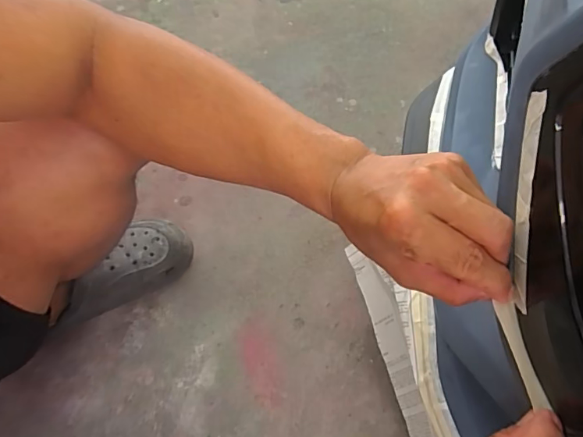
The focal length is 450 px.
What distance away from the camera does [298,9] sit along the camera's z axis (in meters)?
1.026

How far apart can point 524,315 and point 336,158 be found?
6.02 inches

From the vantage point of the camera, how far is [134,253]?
691mm

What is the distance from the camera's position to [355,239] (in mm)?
297

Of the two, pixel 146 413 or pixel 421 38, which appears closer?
pixel 146 413

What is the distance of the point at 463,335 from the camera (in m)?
0.385

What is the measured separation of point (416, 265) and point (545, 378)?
96 millimetres

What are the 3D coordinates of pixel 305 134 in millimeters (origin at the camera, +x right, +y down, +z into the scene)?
(10, -57, 308)

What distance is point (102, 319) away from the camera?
701 mm

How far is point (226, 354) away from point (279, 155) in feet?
1.444

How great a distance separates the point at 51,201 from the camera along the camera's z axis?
38.5cm

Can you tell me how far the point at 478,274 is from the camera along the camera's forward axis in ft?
0.781

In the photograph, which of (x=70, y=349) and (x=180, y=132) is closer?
(x=180, y=132)

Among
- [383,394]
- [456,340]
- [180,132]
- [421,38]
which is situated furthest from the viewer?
[421,38]

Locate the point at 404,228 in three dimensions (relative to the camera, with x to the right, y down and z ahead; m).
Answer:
(0.061, 0.005, 0.238)

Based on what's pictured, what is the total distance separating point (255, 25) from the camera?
1015 millimetres

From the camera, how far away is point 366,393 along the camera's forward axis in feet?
2.052

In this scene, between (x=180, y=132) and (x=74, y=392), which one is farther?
(x=74, y=392)

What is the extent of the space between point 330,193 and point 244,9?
2.879ft

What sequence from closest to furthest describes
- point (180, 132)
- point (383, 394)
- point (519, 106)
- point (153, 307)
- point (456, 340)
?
point (519, 106) → point (180, 132) → point (456, 340) → point (383, 394) → point (153, 307)

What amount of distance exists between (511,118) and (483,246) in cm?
8.2

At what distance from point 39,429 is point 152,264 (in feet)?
0.810

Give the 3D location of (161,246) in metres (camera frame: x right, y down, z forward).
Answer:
(-0.186, 0.041, 0.685)
